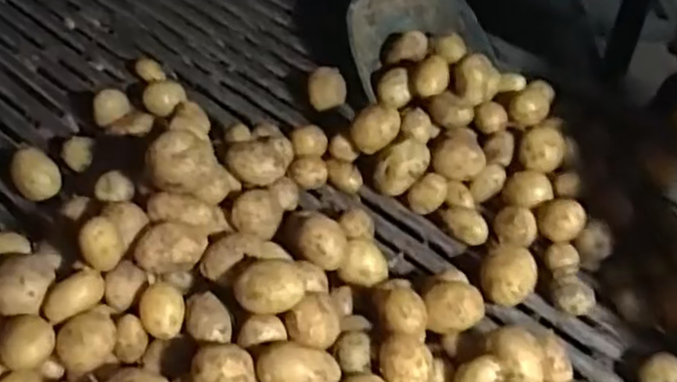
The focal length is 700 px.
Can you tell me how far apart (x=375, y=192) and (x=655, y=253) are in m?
0.30

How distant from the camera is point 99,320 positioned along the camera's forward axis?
22.43 inches

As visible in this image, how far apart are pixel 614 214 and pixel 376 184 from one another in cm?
26.4

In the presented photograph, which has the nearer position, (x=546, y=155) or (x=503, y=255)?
(x=503, y=255)

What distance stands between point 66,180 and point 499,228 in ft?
1.56

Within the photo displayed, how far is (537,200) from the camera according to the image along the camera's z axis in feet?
2.44

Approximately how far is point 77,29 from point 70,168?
30.9 cm

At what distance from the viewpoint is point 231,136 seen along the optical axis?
30.87 inches

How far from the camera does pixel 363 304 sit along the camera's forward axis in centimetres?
67.2

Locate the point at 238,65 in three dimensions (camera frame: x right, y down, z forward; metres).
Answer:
(-0.138, -0.172, 0.950)

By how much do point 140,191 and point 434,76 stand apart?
14.65 inches

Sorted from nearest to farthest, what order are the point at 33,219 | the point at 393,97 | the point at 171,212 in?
1. the point at 171,212
2. the point at 33,219
3. the point at 393,97

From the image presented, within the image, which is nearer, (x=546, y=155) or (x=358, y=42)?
(x=546, y=155)

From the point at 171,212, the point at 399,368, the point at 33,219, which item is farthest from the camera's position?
the point at 33,219

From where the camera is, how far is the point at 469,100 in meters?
0.80

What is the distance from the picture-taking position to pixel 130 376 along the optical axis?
53.6 cm

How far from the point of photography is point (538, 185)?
2.459 feet

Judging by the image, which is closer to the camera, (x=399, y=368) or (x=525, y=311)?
(x=399, y=368)

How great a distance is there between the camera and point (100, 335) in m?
0.56

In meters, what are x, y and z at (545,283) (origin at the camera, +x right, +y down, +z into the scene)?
(0.205, 0.092, 0.706)

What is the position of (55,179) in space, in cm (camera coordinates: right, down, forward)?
(-29.9, -1.3, 72.6)

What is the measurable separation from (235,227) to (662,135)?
528mm

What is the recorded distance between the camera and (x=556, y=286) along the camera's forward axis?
0.70 meters
